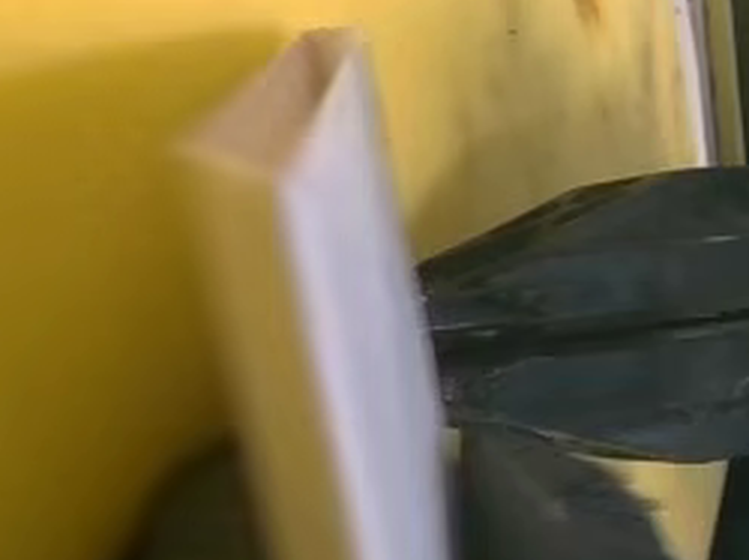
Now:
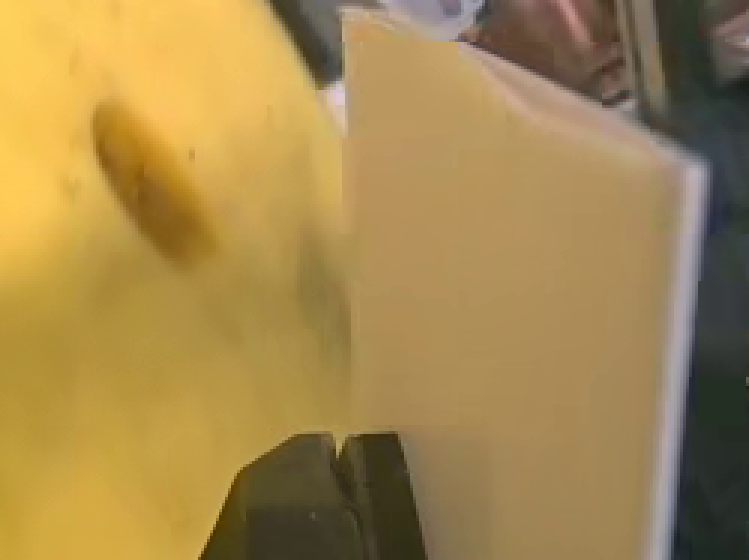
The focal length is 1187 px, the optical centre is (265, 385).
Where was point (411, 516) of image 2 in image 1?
on the gripper
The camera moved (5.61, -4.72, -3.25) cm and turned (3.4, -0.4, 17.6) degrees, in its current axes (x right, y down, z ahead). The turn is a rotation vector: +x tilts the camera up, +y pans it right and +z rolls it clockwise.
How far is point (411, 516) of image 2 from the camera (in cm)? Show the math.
Same point in image 1: it moves with the camera, so can't triangulate
Depth by eye ~ 7.3 cm
